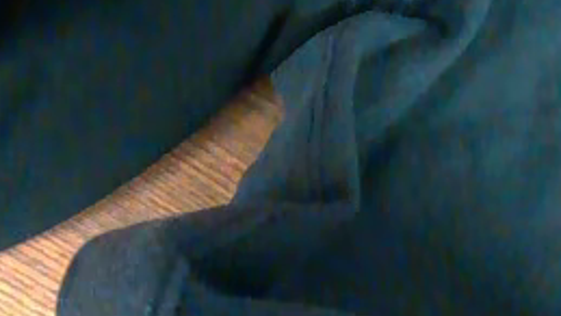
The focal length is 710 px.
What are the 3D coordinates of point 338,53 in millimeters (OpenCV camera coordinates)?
(16, -28, 192)

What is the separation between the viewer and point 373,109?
196 millimetres

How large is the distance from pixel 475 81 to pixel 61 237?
123 millimetres

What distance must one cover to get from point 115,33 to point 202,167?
0.041 metres

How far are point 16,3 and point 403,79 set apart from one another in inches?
3.98

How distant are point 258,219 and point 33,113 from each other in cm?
6.2

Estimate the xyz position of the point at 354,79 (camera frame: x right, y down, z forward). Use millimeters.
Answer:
(20, -21, 192)

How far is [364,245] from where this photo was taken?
0.191 meters

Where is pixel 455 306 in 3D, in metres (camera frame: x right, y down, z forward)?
(0.050, 0.042, 0.194)

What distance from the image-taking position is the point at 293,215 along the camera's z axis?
0.183 meters

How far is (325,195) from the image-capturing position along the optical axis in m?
0.190

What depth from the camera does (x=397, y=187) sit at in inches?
7.84

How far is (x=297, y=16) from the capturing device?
19.2 cm

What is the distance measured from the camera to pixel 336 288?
18.3 centimetres

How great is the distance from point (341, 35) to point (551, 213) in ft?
0.264

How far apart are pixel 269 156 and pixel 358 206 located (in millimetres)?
28

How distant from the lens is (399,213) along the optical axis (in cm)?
19.8

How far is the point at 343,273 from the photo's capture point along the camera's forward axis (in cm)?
18.6
